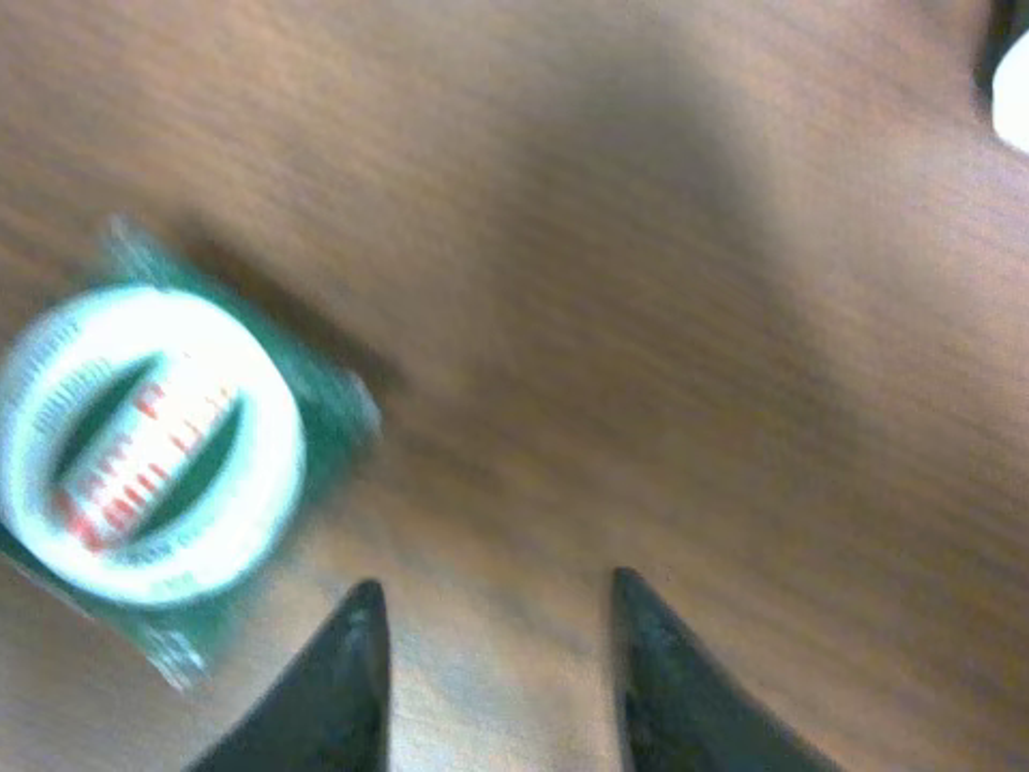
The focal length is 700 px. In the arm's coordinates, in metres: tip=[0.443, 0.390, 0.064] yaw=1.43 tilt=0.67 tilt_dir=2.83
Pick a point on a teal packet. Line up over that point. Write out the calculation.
Teal packet: at (172, 429)
Spot straight below the gripper: (444, 600)
Error right in the picture ~ -0.054 m
Error up in the picture ~ 0.033 m
Picture right, in the arm's axes = (cos(yaw), sin(yaw)) = (cos(1.43), sin(1.43)) = (0.140, 0.990)
Picture up, in the arm's axes = (-sin(yaw), cos(yaw)) = (-0.990, 0.140)
Move = error right * picture right + error up * picture up = -0.054 * (0.140, 0.990) + 0.033 * (-0.990, 0.140) = (-0.040, -0.049) m
New position = tip + move = (0.443, 0.390) + (-0.040, -0.049) = (0.403, 0.341) m
Distance to move = sqrt((-0.040)**2 + (-0.049)**2) = 0.063 m
Lined up to begin with (within 0.02 m)? 0.063 >= 0.02, so no
